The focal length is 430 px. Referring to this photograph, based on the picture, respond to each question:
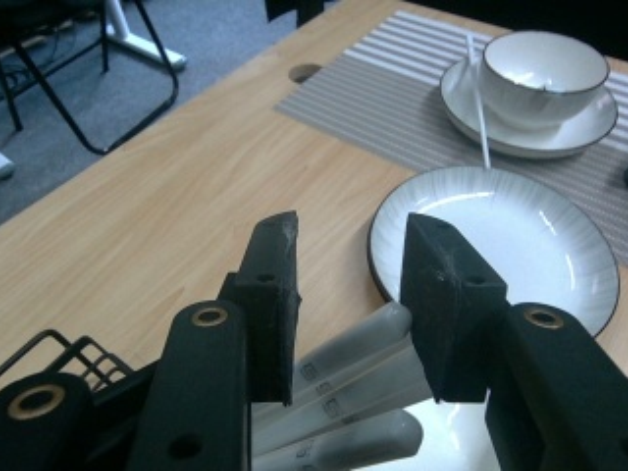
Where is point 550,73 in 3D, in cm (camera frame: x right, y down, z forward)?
(25.2, -17.3, 45.3)

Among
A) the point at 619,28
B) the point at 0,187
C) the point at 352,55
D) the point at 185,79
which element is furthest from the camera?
the point at 185,79

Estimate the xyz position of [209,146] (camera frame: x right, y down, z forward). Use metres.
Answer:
(-0.115, -0.098, 0.467)

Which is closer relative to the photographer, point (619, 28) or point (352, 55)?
point (352, 55)

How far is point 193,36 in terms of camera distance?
72.93 inches

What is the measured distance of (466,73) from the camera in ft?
1.61

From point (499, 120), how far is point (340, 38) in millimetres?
273

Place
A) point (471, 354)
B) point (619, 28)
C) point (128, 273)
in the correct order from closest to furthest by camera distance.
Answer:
point (471, 354) → point (128, 273) → point (619, 28)

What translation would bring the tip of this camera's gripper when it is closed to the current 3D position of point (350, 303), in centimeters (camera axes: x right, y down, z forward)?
(2.0, 4.6, 22.7)

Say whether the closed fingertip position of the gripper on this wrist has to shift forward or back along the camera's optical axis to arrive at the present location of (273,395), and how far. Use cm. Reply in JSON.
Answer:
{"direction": "back", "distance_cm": 3.3}

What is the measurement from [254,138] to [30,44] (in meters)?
1.96

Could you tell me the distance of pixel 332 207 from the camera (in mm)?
405

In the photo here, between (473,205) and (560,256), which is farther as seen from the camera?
(473,205)

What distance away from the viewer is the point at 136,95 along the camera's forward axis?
5.225ft

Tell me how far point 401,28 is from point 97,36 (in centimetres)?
177.0

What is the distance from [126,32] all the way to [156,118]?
57.9 centimetres

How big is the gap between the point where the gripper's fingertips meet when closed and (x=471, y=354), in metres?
0.04

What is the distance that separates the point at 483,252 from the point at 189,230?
26.0cm

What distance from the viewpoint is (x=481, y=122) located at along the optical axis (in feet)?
1.33

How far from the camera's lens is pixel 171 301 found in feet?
1.14

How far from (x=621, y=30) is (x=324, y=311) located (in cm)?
135.0

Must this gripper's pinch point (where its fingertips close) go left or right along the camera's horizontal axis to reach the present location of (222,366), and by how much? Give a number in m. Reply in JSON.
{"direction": "left", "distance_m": 0.022}

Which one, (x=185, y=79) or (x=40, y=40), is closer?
(x=185, y=79)

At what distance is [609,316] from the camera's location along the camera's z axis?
28.2 cm

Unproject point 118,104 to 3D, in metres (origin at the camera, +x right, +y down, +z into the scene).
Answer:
(-0.717, -0.479, 1.556)

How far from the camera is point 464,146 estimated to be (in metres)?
0.45

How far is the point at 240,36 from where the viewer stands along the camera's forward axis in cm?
184.0
